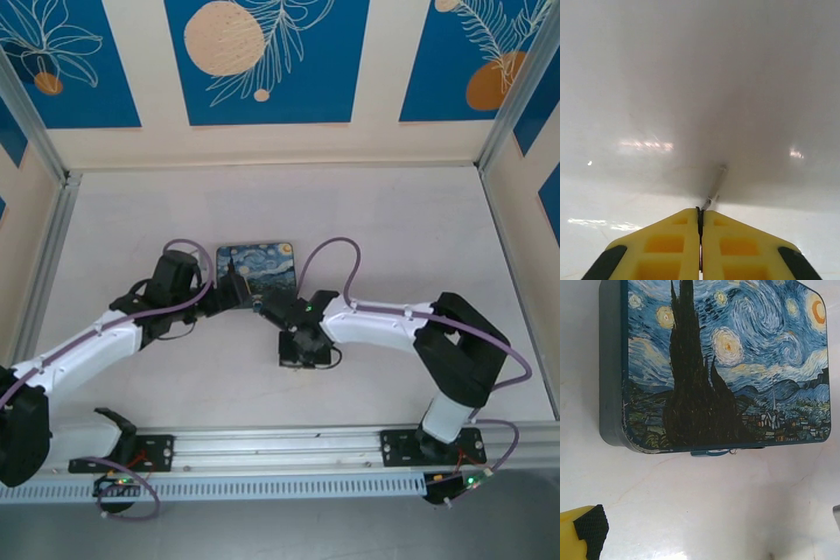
jaw alignment to the Starry Night tin at pixel (x=726, y=360) (inches) = 0 right and 2 up
forward gap from the jaw tips along the tool axis to the Starry Night tin at pixel (x=726, y=360) (inches) = 3
